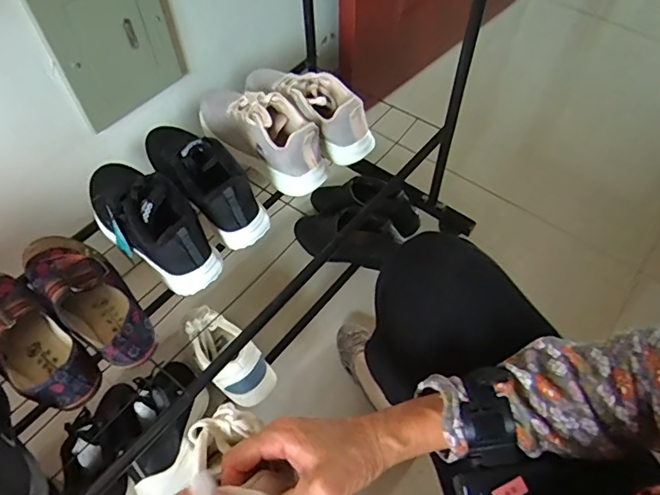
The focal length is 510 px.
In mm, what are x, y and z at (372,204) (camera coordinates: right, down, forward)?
(80, -80, 947)

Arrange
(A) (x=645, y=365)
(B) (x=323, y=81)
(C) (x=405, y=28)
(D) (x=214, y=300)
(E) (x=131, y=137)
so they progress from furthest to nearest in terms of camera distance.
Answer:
(C) (x=405, y=28) > (D) (x=214, y=300) > (E) (x=131, y=137) > (B) (x=323, y=81) > (A) (x=645, y=365)

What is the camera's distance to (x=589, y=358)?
1.167ft

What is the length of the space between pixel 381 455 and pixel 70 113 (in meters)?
0.651

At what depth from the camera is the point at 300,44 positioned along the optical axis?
0.916 metres

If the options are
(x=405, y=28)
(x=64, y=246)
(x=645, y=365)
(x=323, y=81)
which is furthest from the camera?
(x=405, y=28)

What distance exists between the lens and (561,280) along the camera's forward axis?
1.243 metres

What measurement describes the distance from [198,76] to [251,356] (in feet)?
1.677

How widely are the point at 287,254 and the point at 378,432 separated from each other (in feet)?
2.419

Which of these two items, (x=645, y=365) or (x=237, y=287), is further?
(x=237, y=287)

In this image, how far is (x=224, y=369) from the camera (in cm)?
74.6

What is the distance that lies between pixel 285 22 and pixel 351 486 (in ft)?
2.560

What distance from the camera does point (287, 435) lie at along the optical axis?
0.357m

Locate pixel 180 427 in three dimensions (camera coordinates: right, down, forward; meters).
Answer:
(-0.213, 0.257, 0.723)

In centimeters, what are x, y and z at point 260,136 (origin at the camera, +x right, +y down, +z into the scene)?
(-9.9, -15.9, 72.5)

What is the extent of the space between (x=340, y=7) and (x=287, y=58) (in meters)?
0.218

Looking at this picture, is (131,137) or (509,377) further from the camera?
(131,137)

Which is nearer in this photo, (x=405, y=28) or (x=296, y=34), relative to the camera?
(x=296, y=34)

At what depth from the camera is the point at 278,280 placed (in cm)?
109.4

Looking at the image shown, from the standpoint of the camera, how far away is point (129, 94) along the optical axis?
77.9 cm

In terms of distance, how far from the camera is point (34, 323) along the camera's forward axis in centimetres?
63.0

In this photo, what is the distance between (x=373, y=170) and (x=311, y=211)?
15.9 cm

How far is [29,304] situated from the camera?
0.600 meters
